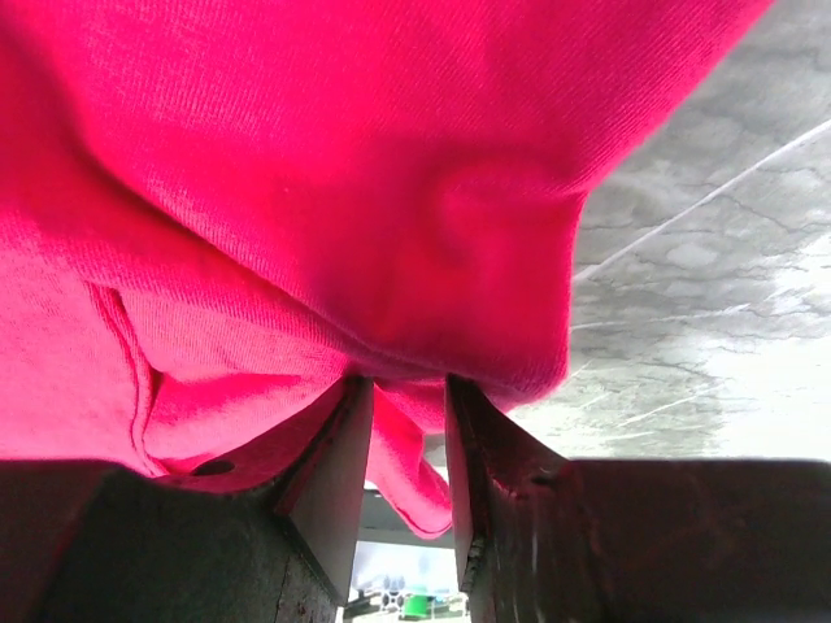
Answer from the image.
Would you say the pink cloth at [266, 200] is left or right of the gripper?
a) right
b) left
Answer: b) left
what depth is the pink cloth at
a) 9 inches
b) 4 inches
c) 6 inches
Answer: b) 4 inches
